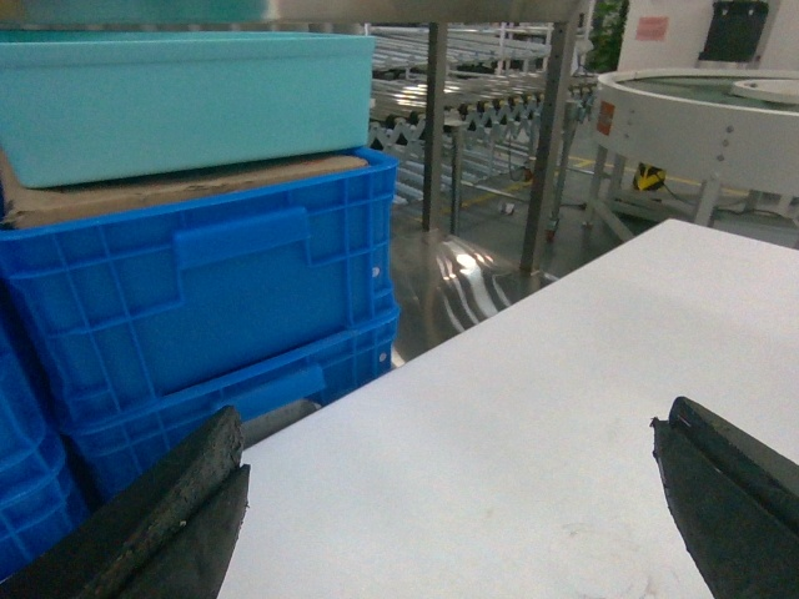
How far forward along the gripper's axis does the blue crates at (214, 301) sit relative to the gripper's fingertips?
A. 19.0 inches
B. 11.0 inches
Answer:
B
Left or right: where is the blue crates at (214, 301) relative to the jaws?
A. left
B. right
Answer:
A
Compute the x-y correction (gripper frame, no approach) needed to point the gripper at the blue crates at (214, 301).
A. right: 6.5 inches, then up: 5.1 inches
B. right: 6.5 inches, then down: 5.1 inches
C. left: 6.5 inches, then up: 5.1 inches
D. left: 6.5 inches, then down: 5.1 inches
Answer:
D
